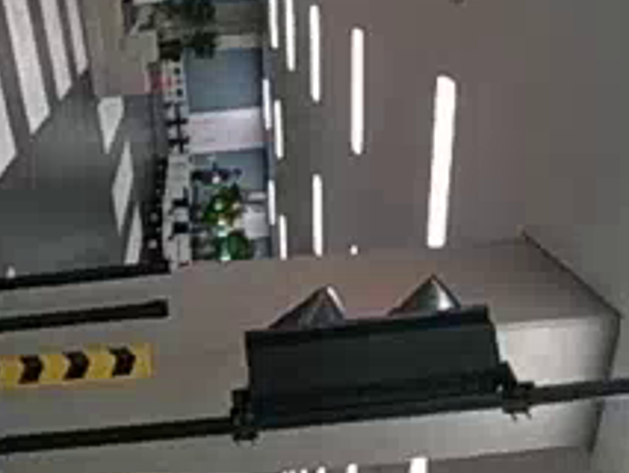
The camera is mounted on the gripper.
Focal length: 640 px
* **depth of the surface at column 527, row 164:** 3.4 m.
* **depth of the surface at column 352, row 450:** 2.8 m.
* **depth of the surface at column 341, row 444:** 2.8 m.
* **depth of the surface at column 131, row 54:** 6.4 m.
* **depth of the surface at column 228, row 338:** 2.6 m.
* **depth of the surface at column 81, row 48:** 5.6 m.
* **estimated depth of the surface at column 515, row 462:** 3.8 m.
